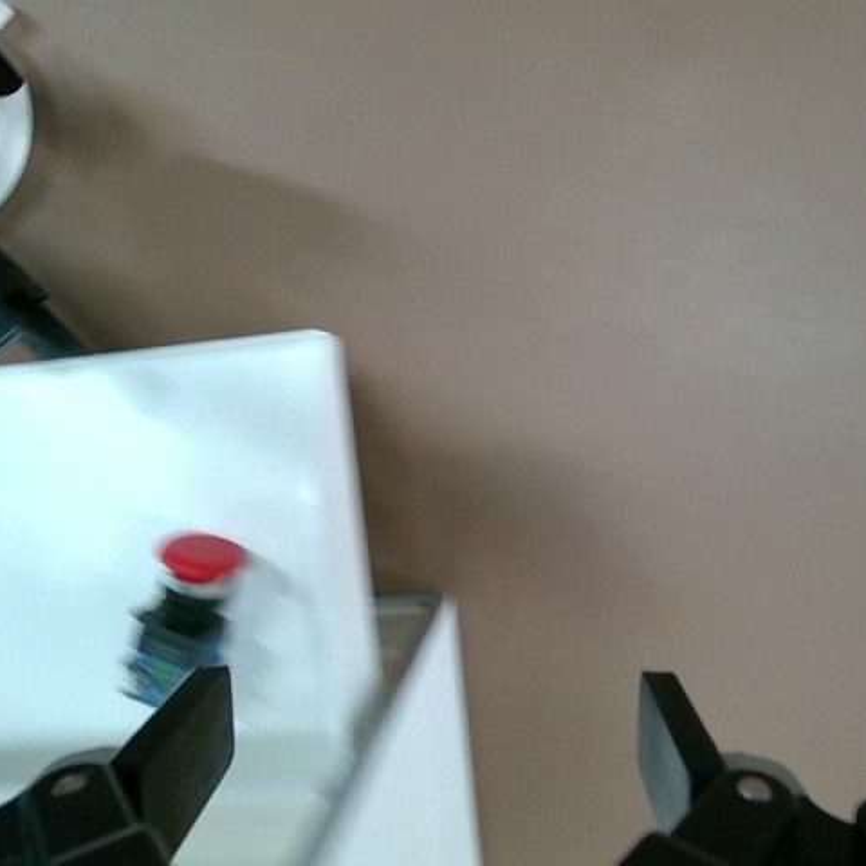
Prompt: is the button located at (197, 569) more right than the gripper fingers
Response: no

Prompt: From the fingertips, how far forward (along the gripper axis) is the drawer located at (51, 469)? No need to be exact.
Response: 0.19 metres

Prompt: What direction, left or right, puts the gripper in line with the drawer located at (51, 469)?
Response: left

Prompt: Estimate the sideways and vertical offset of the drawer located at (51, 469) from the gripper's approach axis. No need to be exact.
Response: left by 0.21 metres; up by 0.02 metres

